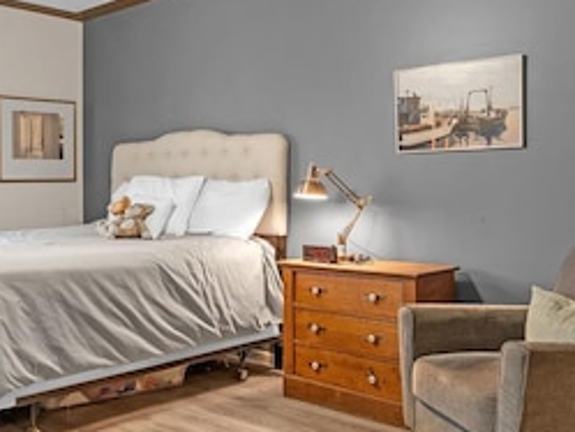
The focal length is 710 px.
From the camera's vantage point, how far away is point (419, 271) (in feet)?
11.7

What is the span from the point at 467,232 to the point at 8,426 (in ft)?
8.08

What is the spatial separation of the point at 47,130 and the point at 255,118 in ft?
6.32

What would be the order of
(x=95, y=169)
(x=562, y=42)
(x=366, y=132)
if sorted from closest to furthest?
(x=562, y=42) < (x=366, y=132) < (x=95, y=169)

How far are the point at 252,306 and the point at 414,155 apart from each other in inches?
48.6

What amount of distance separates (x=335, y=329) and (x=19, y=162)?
305 centimetres

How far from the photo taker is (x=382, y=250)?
4.13 meters

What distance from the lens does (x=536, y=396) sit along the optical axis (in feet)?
7.95

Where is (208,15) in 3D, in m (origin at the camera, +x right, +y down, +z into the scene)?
(-0.56, -1.41, 4.94)

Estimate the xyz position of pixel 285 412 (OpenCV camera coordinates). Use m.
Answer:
(-0.03, 0.99, 3.65)

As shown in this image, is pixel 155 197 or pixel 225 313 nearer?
pixel 225 313

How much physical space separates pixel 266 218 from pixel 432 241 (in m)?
1.10

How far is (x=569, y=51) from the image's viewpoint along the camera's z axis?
11.4ft

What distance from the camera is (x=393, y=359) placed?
3.47 m

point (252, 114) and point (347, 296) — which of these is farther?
point (252, 114)

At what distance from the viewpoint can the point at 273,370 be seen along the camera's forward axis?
4459 millimetres

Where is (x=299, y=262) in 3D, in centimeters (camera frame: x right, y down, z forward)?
(5, 24, 383)

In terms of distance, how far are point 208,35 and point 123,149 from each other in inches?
44.5

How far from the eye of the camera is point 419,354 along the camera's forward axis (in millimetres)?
3049

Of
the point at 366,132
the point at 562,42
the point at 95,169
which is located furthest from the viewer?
the point at 95,169

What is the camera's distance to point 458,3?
3810mm

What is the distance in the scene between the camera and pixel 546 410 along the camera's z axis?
2.44 meters
